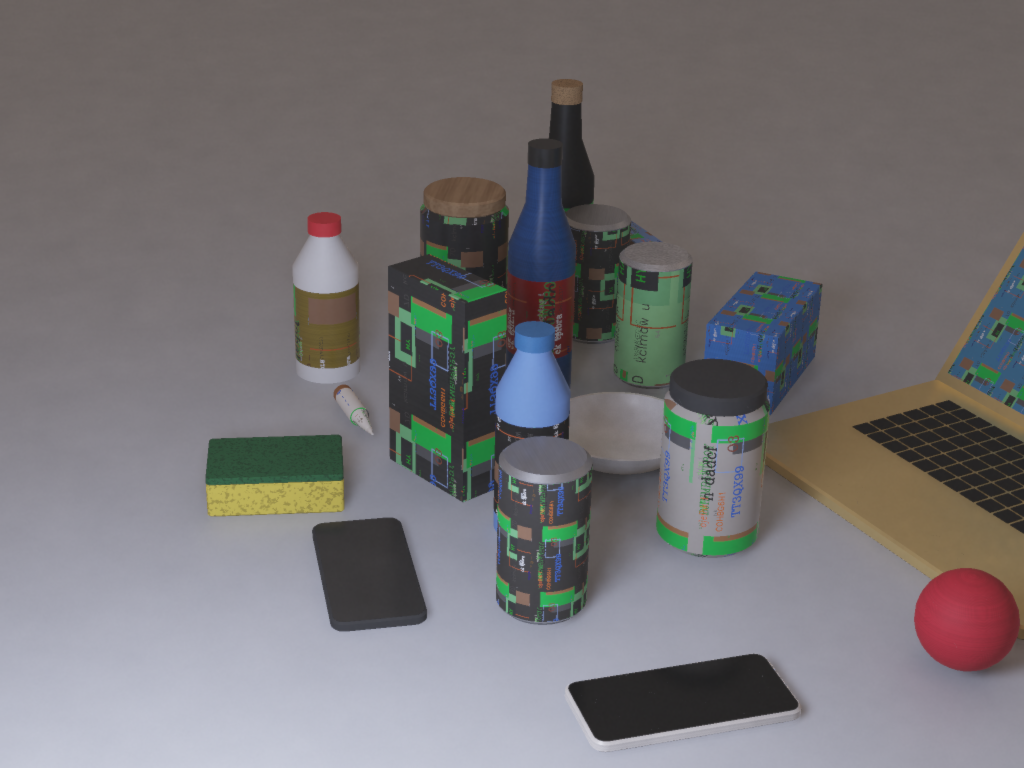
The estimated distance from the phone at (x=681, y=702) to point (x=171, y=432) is 0.56 m.
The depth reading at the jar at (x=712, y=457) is 1.30 m.
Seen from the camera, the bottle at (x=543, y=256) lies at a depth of 1.53 m.
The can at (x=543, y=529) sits 1.22 m from the camera.
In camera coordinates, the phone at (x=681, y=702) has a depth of 1.16 m.
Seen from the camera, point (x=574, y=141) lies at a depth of 1.69 m.
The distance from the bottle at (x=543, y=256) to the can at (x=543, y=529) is 0.37 m.
